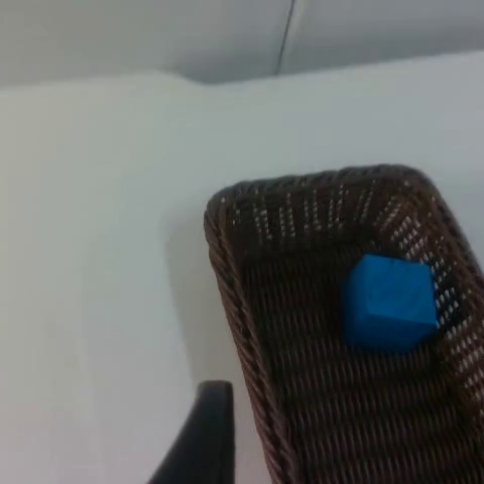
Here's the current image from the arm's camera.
Input: Does a 31 mm opening suffice to grasp the blue cube across its width? Return a boolean.
Output: False
Input: Judging from the image, how far is the basket at (227, 263) from the blue cube at (388, 300), in millimetres? Reply in plain English.
Output: Around 115 mm.
